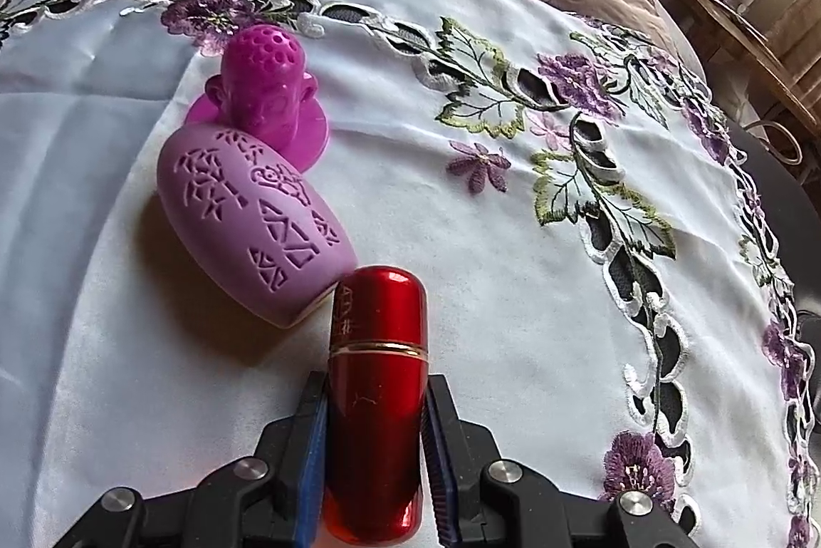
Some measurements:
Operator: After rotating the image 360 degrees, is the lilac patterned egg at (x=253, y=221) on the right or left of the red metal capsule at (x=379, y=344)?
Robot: Left.
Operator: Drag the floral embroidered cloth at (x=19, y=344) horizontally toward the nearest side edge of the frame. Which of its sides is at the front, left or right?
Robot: Left.
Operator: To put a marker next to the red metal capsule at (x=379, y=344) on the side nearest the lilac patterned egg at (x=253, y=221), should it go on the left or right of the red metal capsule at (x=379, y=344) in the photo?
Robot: Left.
